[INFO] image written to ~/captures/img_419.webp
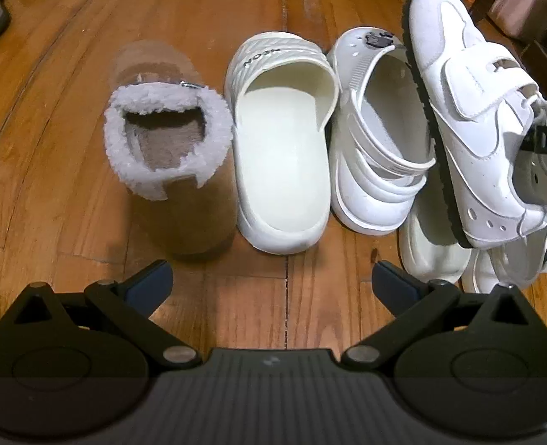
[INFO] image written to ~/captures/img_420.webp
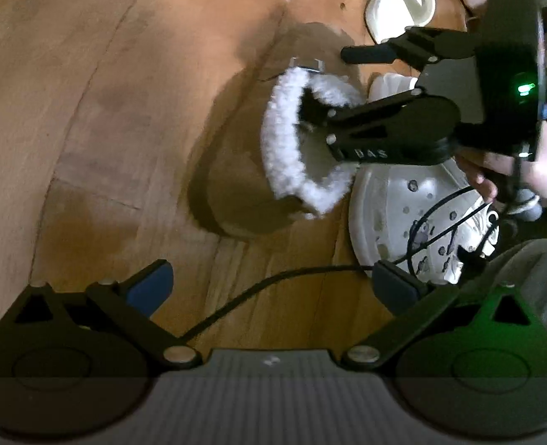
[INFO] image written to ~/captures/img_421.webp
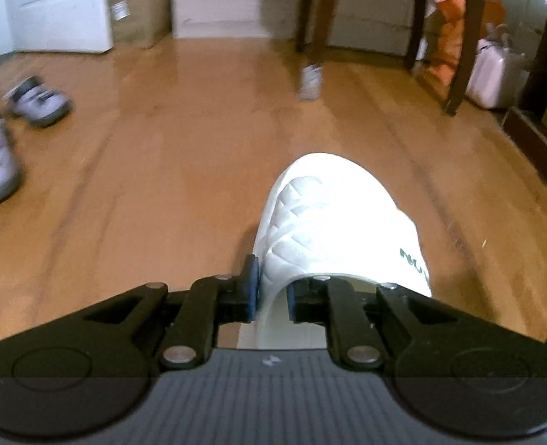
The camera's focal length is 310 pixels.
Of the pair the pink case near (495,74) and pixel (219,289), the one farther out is the pink case near (495,74).
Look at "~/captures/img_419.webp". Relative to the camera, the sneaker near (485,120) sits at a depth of eighteen centimetres.
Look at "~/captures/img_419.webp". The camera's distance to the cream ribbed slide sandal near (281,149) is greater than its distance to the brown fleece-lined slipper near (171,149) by eight centimetres.
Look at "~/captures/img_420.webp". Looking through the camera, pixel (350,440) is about four centimetres away.
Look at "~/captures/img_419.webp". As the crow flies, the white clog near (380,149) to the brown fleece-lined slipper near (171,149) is sixteen centimetres.
